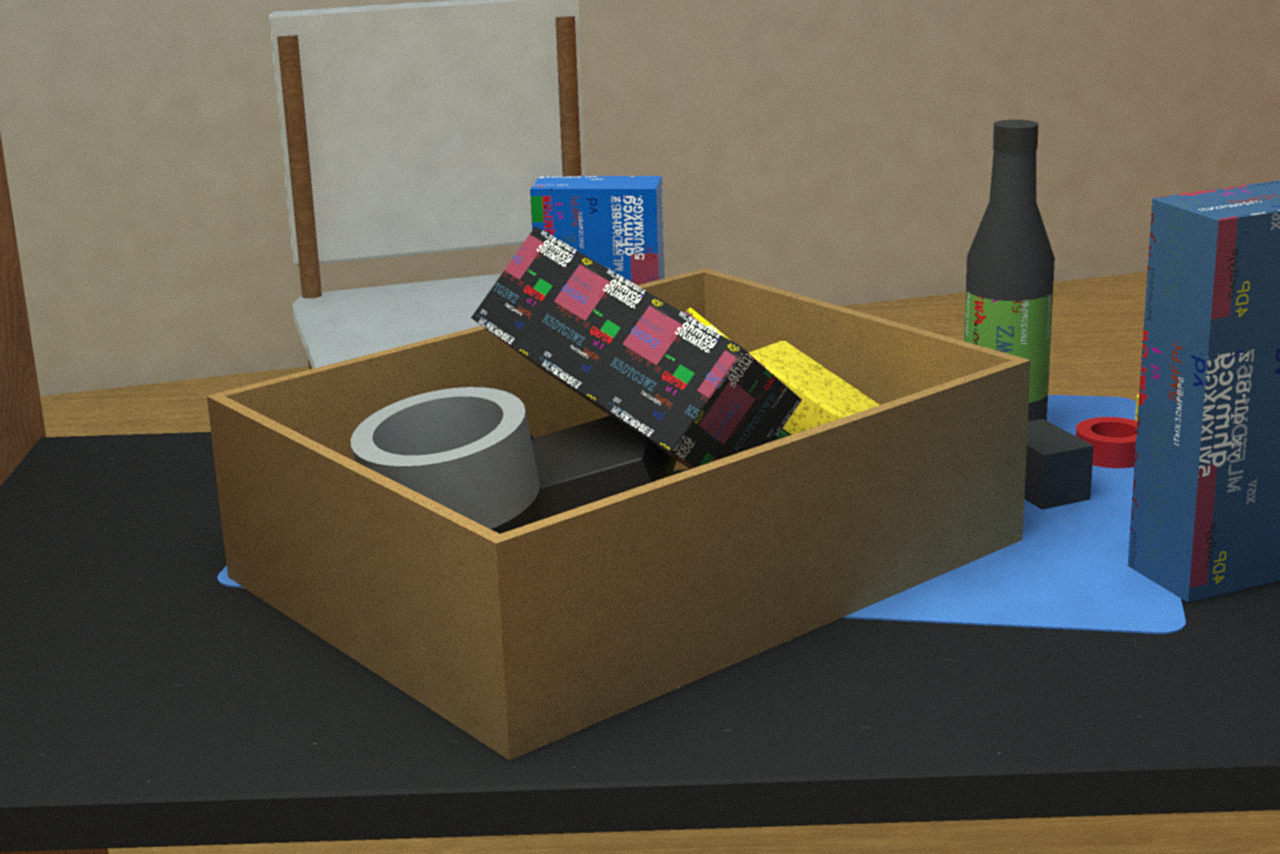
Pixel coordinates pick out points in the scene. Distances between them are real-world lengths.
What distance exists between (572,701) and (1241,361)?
421mm

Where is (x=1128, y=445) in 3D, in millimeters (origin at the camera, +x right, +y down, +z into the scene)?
(336, 13, 1280)

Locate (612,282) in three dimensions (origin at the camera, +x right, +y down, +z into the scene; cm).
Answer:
(-1.6, -8.7, 111.4)

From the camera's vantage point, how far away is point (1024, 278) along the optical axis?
1266mm

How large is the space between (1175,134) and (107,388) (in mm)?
2371

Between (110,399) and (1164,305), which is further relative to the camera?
(110,399)

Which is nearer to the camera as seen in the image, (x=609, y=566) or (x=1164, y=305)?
(x=609, y=566)

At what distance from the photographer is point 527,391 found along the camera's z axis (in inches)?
49.88

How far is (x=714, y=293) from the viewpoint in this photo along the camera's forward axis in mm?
1341

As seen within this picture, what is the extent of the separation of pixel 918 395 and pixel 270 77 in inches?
107.11

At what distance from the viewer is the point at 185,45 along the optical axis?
3.51 metres

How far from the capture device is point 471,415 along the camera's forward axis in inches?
43.26

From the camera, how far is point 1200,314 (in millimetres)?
1033

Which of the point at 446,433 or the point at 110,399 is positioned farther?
the point at 110,399

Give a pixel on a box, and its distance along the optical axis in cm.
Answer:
(634,354), 108.1 cm

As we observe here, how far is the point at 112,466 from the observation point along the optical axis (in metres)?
1.35

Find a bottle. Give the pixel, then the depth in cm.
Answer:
(1013, 263), 126.3 cm

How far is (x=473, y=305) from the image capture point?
8.304 feet

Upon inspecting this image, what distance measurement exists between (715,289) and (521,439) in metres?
0.33
